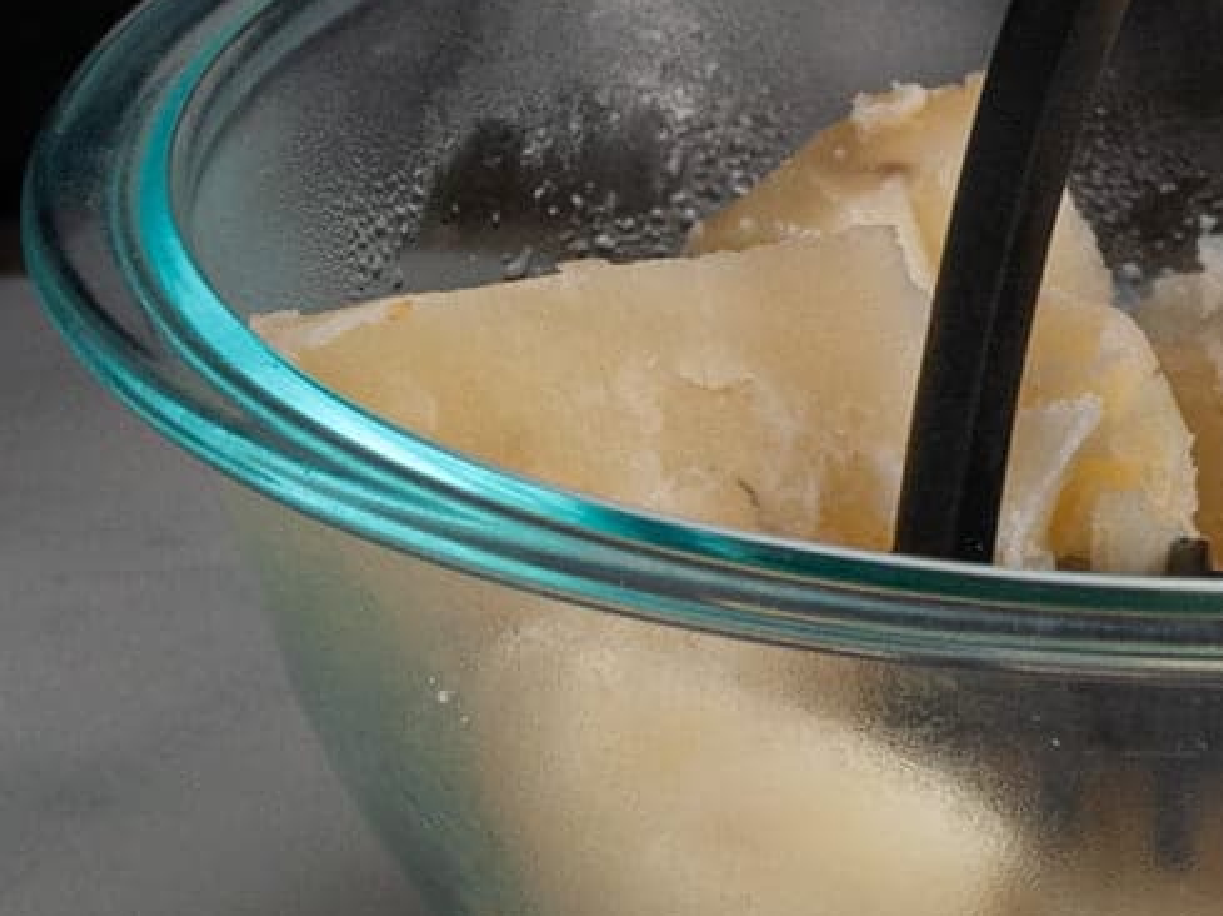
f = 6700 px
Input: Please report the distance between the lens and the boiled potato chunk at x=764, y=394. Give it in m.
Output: 0.707 m
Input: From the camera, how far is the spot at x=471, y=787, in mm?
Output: 649 mm
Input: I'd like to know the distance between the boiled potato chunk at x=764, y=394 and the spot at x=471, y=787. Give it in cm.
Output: 7.0 cm
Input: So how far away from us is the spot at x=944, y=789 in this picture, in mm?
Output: 616 mm
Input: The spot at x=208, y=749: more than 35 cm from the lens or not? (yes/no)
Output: yes
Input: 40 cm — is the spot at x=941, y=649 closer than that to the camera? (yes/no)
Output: no
